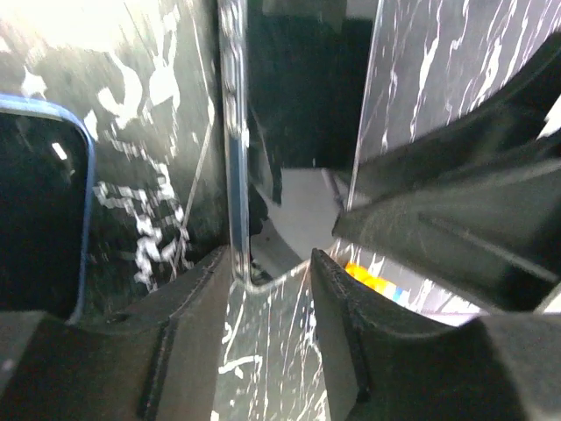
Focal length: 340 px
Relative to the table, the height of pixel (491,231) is 8.1 cm.
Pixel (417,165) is 3.5 cm above the table.
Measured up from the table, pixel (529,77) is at 6.4 cm.
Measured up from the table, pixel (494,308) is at 9.2 cm.
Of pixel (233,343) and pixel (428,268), pixel (428,268) is higher.
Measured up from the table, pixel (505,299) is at 9.4 cm.
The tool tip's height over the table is 1.5 cm.
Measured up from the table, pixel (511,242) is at 8.8 cm.
